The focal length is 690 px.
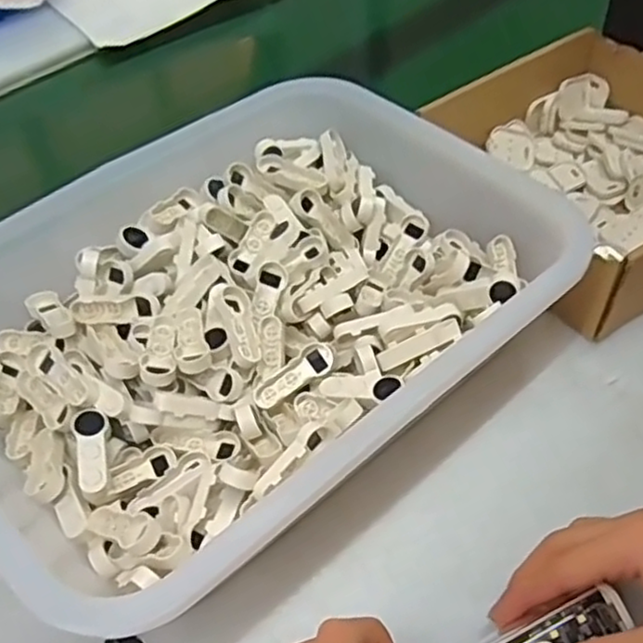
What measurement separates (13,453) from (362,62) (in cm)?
80.9

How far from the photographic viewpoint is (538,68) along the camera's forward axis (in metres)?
0.60

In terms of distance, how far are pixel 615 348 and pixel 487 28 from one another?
773 millimetres

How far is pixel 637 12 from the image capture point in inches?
21.16

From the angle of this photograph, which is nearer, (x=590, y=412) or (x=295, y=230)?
(x=590, y=412)

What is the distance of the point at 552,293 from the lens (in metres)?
0.39

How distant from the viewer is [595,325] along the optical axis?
442 mm

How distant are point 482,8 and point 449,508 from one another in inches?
34.95

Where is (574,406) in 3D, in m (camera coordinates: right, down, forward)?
(0.157, 0.053, 0.416)

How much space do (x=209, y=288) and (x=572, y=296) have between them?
23.1 cm

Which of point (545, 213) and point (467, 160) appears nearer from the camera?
point (545, 213)

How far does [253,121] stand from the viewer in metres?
0.54

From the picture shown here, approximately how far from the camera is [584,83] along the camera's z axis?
58.7 cm

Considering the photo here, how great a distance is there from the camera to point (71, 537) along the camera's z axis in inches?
13.68

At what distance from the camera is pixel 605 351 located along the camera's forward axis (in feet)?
1.47

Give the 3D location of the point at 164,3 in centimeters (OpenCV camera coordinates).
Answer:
(-15.8, -31.9, 79.3)

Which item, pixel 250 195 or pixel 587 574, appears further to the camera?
pixel 250 195

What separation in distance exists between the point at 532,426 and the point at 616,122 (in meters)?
0.28

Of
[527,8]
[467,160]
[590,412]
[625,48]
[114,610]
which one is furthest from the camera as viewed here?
[527,8]

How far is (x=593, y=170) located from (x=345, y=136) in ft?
0.64

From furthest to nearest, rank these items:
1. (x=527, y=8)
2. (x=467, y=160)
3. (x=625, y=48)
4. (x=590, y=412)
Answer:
1. (x=527, y=8)
2. (x=625, y=48)
3. (x=467, y=160)
4. (x=590, y=412)

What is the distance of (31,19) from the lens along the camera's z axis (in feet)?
2.48

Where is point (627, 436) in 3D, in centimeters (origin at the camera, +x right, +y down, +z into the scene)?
(18.4, 6.9, 39.9)
